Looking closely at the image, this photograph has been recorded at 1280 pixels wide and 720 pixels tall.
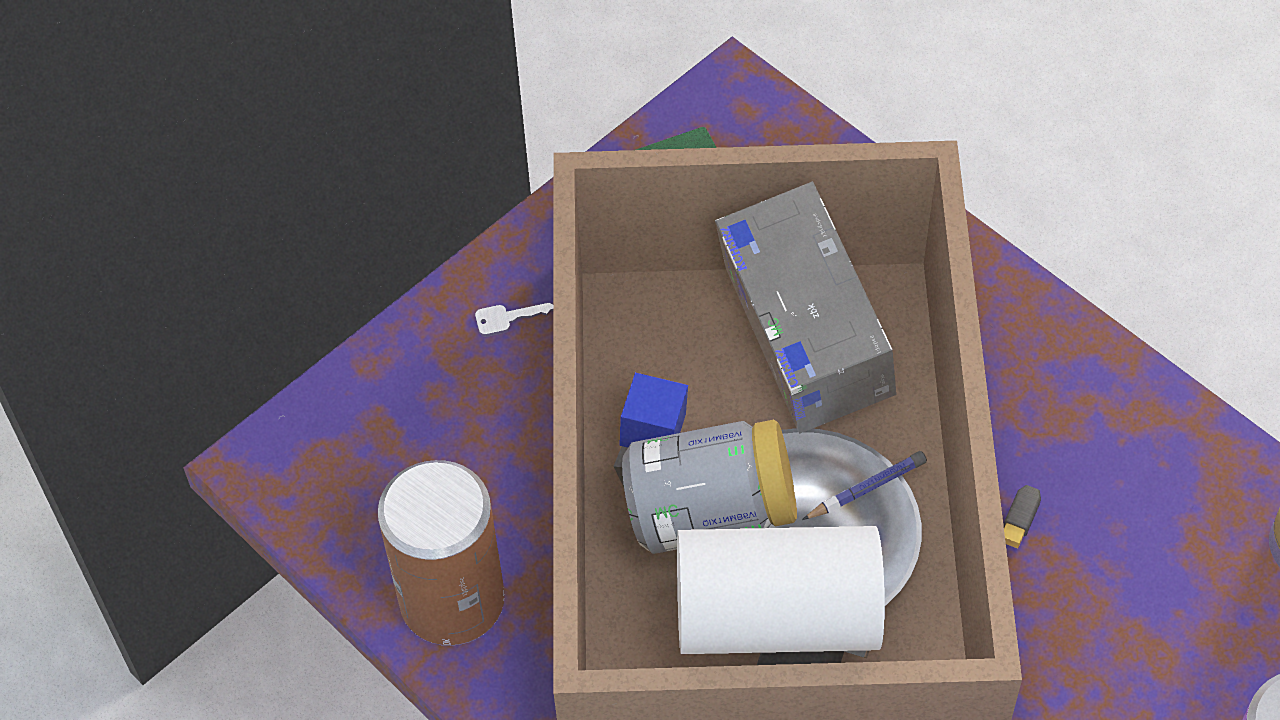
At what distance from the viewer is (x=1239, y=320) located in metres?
2.428

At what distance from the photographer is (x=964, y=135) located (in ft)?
8.431

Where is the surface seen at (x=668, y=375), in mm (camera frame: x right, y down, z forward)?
(19, 10, 1542)

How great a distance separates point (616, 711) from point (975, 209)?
1.310m

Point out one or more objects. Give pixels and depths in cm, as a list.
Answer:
- plug (1021, 515): 146.8 cm
- key (503, 318): 156.9 cm

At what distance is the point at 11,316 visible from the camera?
68.35 inches

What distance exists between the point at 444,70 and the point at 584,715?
0.794 metres

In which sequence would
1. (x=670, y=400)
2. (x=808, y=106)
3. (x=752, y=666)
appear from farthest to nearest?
(x=808, y=106) > (x=670, y=400) > (x=752, y=666)

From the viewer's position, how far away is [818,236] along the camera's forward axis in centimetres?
144.4

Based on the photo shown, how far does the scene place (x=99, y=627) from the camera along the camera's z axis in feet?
7.430

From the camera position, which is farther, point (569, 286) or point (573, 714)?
point (569, 286)

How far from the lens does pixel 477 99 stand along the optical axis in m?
2.025

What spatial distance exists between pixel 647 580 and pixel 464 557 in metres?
0.154

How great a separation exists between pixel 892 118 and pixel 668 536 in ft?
4.256

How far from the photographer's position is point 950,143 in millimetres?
1494

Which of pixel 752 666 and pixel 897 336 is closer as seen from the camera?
pixel 752 666

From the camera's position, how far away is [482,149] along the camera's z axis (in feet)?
6.833

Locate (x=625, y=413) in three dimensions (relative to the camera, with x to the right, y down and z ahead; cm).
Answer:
(-0.9, 3.3, 141.7)
